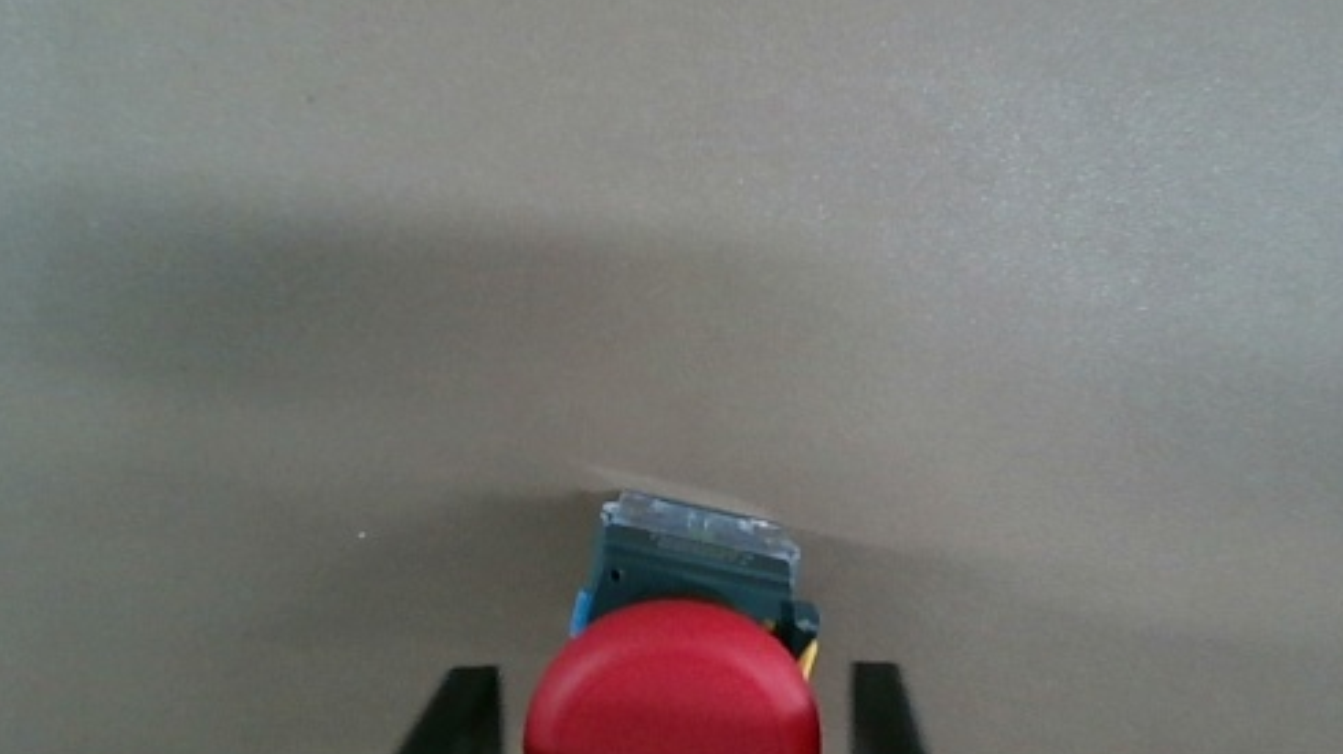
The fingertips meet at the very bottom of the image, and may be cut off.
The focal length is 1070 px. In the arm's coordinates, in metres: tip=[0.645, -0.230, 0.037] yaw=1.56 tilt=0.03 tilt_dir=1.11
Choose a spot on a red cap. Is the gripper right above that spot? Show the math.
Red cap: at (670, 747)
Going straight down, the gripper lands at: (676, 720)
Error right in the image: about 0.001 m
Error up in the image: about 0.010 m (measured in the arm's xy plane; from this camera angle, the point appears below the landing spot)
Image right, in the arm's axes = (cos(yaw), sin(yaw)) = (cos(1.56), sin(1.56)) = (0.011, 1.000)
Image up, in the arm's axes = (-sin(yaw), cos(yaw)) = (-1.000, 0.011)
Move = error right * image right + error up * image up = 0.001 * (0.011, 1.000) + 0.010 * (-1.000, 0.011) = (-0.010, 0.001) m
Target = tip + move = (0.645, -0.230) + (-0.010, 0.001) = (0.635, -0.229) m
Distance to move = sqrt((-0.010)^2 + 0.001^2) = 0.010 m
Lined up (within 0.02 m)? 0.010 < 0.02, so yes
